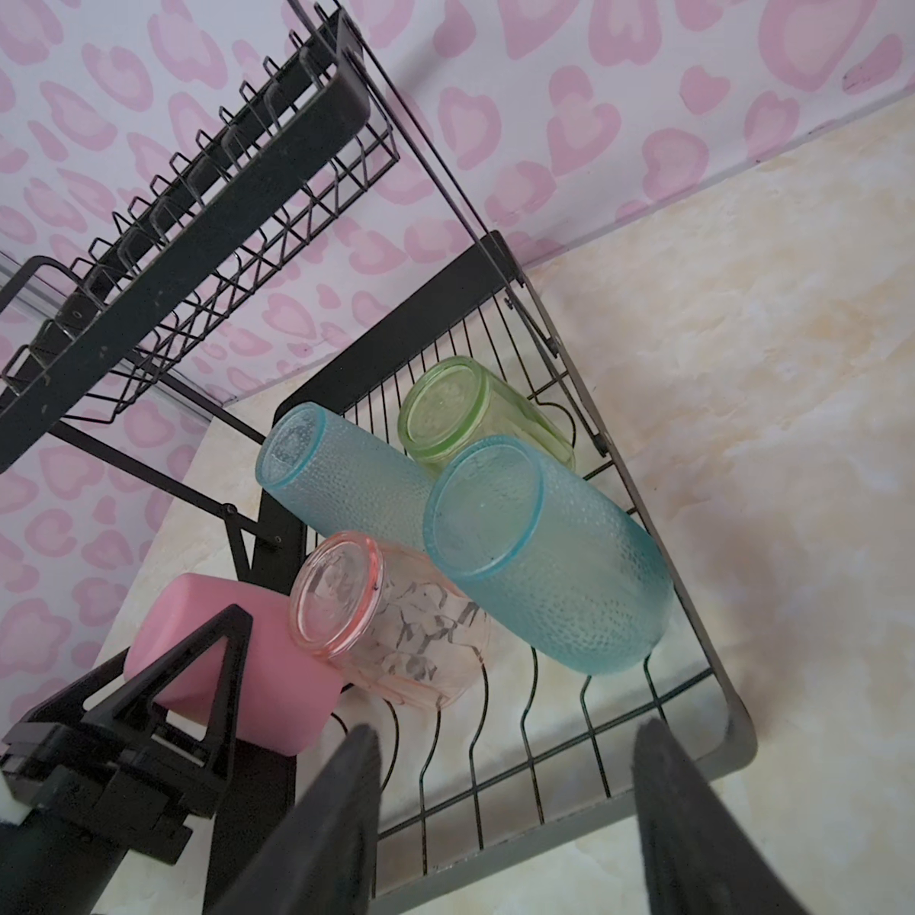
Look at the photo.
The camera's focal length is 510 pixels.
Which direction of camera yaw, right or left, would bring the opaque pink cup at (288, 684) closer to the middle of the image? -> Left
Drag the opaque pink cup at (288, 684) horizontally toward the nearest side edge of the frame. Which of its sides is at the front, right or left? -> Left
